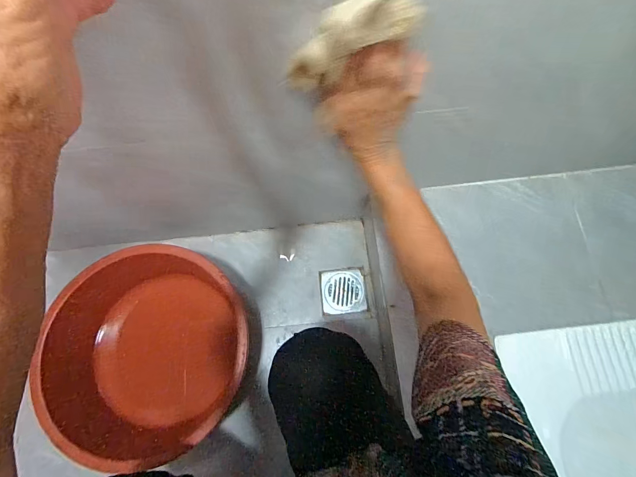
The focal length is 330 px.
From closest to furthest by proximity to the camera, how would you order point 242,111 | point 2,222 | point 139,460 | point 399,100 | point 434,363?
point 2,222
point 434,363
point 399,100
point 242,111
point 139,460

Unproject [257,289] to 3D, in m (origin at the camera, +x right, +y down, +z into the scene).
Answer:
(-0.140, 0.116, 0.760)

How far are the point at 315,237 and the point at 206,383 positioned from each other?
391 millimetres

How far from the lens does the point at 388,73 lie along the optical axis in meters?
0.319

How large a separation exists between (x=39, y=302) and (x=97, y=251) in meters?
0.699

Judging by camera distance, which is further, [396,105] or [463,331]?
[396,105]

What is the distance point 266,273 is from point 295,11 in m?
0.570

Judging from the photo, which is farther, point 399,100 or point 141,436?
point 141,436

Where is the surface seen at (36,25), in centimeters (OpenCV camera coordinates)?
(-10.6, -8.1, 12.5)

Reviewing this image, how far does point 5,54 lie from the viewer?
12.3 centimetres

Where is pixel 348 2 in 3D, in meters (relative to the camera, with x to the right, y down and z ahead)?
(0.024, -0.185, 0.259)

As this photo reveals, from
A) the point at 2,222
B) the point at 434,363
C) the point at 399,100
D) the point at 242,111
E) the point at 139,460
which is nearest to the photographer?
the point at 2,222

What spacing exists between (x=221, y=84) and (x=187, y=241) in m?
0.500

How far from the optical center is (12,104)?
0.134m

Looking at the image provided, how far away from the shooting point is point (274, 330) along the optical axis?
0.737 meters

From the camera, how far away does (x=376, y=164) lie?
386 mm

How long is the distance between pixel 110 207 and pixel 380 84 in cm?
72.1

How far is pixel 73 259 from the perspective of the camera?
0.765 m

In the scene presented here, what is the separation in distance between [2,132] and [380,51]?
0.274 metres

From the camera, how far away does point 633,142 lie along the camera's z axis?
59.0 cm

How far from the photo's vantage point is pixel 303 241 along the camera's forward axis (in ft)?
2.576

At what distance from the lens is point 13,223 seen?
0.161 m

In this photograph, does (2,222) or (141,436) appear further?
(141,436)
